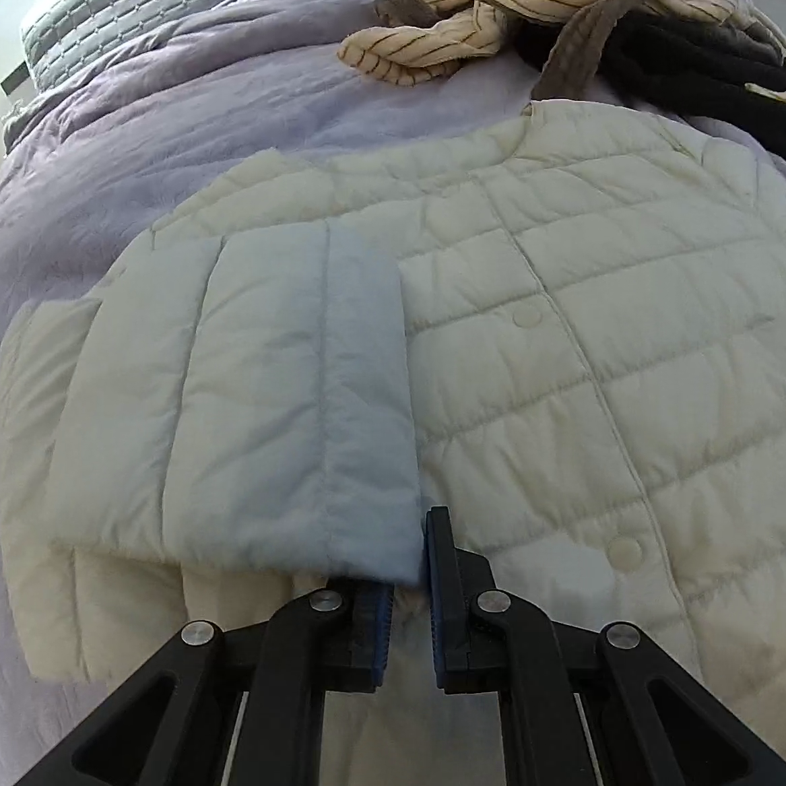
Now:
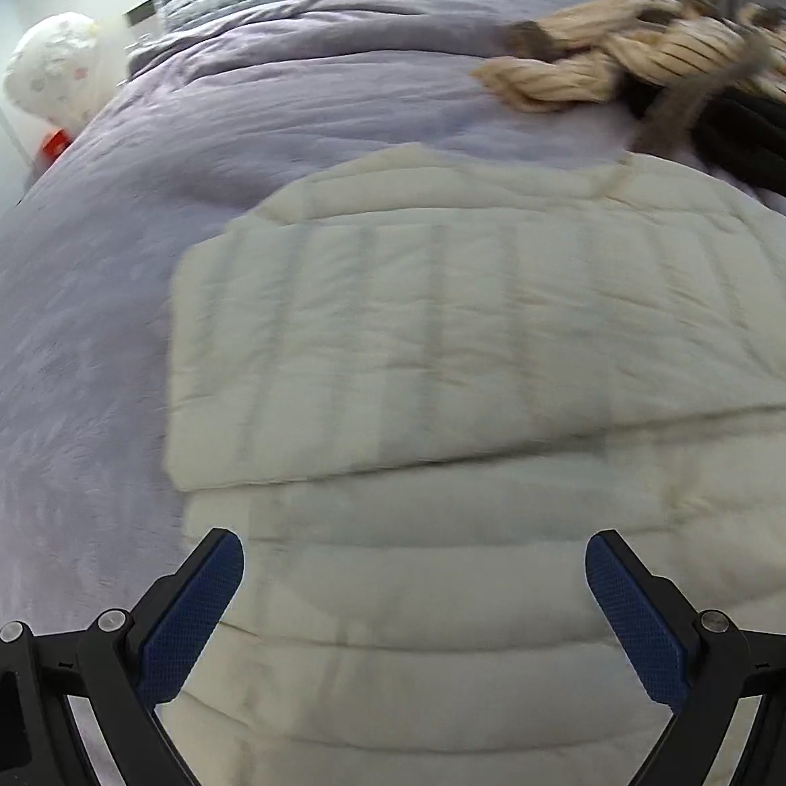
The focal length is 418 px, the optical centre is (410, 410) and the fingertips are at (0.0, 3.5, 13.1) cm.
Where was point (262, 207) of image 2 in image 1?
[109, 271]
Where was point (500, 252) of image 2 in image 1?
[383, 258]
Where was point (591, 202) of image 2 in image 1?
[497, 168]
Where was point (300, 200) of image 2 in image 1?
[142, 256]
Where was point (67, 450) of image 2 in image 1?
out of view
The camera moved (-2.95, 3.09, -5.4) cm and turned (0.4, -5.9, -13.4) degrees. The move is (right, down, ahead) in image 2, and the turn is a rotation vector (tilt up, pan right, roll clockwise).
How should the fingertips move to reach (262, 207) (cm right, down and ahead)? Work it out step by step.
Match in image 1: (109, 271)
Lens distortion: too large to triangulate
Estimated depth ~ 26.2 cm
Right of the camera ~ -10.7 cm
Down from the camera ~ -14.7 cm
From the fingertips = (right, down, depth) - fingertips = (-10.7, -14.7, 26.2) - (0.0, 3.5, 13.1) = (-10.7, -18.2, 13.1) cm
Between the fingers? no
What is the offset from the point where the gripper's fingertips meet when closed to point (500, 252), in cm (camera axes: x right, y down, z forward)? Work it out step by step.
Match in image 1: (383, 258)
Lens distortion: too large to triangulate
Estimated depth ~ 21.3 cm
Right of the camera ~ 4.9 cm
Down from the camera ~ -8.6 cm
From the fingertips = (right, down, depth) - fingertips = (4.9, -8.6, 21.3) - (0.0, 3.5, 13.1) = (4.9, -12.1, 8.2) cm
Between the fingers? no
